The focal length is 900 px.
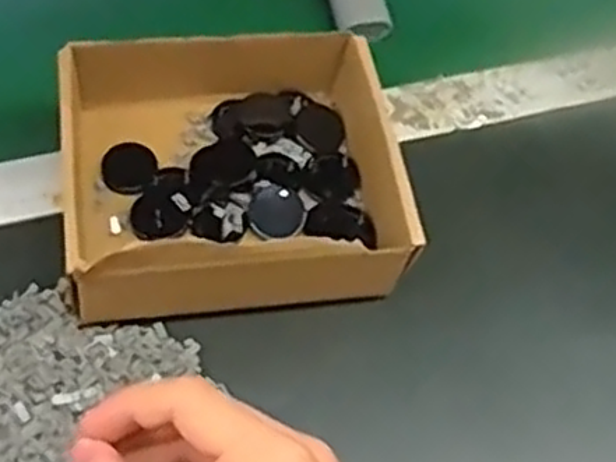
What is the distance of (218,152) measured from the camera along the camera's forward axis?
19.24 inches

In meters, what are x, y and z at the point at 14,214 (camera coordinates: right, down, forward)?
(-0.156, -0.009, 0.465)

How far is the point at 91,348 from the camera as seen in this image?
1.374ft

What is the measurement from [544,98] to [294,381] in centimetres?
24.5

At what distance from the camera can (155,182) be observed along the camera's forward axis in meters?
0.470

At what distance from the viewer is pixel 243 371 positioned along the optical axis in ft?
1.442

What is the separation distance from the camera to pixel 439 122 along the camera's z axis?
1.773ft

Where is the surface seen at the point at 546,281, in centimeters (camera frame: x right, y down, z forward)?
(12.4, 2.5, 49.5)

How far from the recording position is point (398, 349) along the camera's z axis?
0.467 metres

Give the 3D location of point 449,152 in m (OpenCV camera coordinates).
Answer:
(0.078, -0.046, 0.522)

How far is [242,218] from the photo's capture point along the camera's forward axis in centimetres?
47.4

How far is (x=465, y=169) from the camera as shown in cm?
51.4

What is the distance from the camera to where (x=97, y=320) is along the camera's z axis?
0.431 metres
